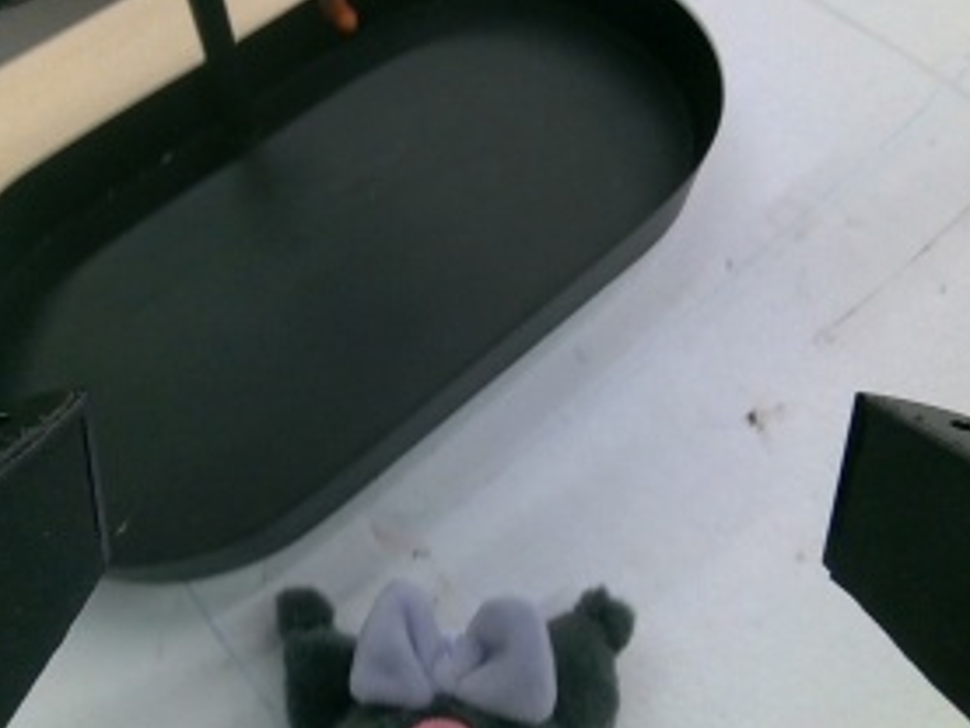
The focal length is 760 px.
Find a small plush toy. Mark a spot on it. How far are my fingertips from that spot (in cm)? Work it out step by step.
Where the fingertips would meet: pixel (453, 428), depth ≈ 11.4 cm
Small plush toy: pixel (432, 715), depth ≈ 16.9 cm
Forward = object depth − fingertip depth = 16.9 − 11.4 = 5.5 cm
Right of the fingertips ≈ 0.0 cm
Down from the fingertips ≈ 6.8 cm
Straight-line distance = √(forward² + right² + down²) = √(5.5² + 0.0² + 6.8²) = 8.7 cm
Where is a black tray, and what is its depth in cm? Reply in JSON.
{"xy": [288, 257], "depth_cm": 27.3}
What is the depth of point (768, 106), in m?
0.292
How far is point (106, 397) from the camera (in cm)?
25.3
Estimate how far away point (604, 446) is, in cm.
24.0
